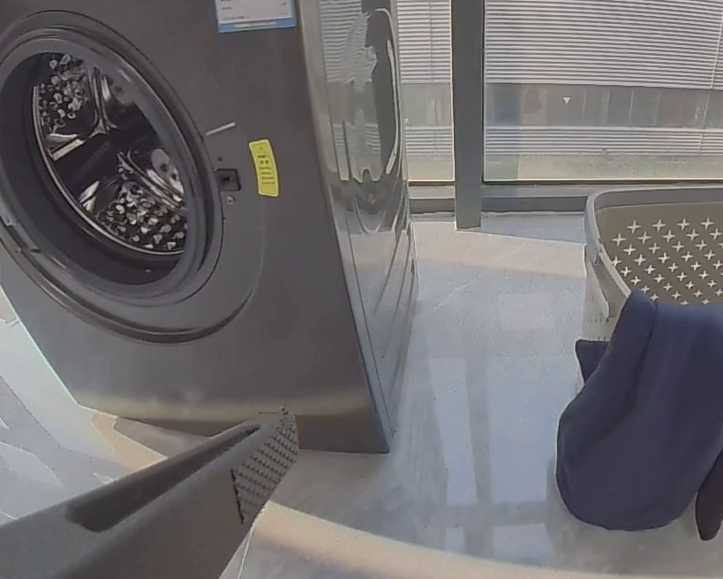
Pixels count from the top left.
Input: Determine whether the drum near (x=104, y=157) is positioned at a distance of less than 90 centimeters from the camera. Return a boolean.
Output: True
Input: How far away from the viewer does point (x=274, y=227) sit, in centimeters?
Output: Roughly 45.2 centimeters from the viewpoint.
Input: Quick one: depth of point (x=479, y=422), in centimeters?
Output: It's 72.3 centimeters away.
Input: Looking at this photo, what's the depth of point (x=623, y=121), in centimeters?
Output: 101.6 centimeters.
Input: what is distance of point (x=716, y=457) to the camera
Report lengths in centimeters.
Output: Point (x=716, y=457) sits about 40.0 centimeters away.
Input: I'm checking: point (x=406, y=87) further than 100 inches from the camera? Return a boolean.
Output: False
